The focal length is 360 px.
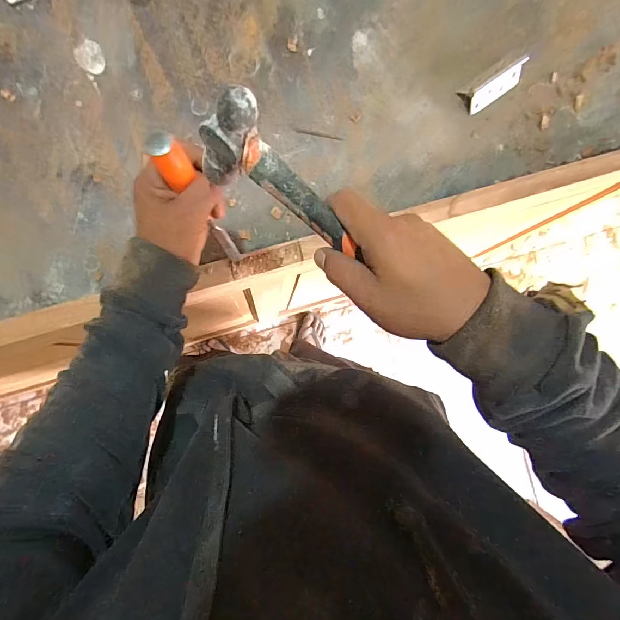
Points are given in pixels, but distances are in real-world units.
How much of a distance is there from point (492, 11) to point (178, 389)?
76.5 cm

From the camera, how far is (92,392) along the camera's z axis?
0.288m

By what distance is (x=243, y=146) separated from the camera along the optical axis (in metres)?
0.234

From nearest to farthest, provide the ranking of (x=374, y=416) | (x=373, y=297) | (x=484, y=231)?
(x=373, y=297) < (x=374, y=416) < (x=484, y=231)

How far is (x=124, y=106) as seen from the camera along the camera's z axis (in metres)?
0.531

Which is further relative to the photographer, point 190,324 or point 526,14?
point 190,324

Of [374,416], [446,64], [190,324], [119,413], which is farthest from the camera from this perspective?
[190,324]

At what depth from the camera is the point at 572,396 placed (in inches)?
8.38

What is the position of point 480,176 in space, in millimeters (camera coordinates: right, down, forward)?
(277, -218, 609)

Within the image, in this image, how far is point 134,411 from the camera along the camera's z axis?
1.001 feet

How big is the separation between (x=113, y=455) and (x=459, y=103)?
683 mm

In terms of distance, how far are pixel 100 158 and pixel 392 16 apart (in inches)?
19.77

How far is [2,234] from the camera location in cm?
51.0

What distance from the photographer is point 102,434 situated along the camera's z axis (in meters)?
0.283

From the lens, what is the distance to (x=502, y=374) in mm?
225

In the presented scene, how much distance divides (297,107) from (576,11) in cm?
51.1

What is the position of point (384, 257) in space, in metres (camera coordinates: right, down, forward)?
(0.047, -0.033, 0.230)

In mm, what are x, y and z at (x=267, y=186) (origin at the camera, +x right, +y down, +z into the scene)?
(-29, -83, 247)

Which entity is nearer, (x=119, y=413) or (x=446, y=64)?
(x=119, y=413)

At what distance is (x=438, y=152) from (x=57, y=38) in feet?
1.911

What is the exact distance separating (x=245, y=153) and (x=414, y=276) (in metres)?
0.133

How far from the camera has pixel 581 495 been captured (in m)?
0.259

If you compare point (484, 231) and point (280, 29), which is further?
point (484, 231)
